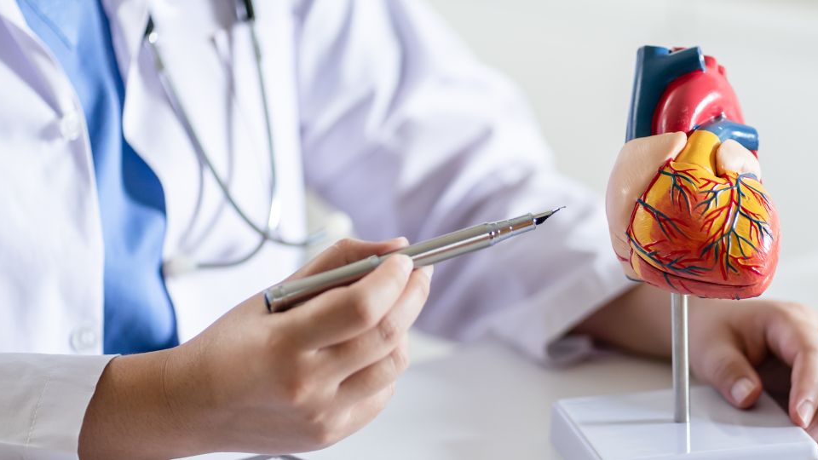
From where the camera stands, is the silver pen or the surface at (185, 67) closer?
=> silver pen
Distance of the plastic heart model seen at (693, 186) from the lens, in meters? Leave out the unit.
=> 0.766
The metal stand rod nearer to the lens than the surface at (104, 89)? Write 1 for yes and 0 for no.
=> 1
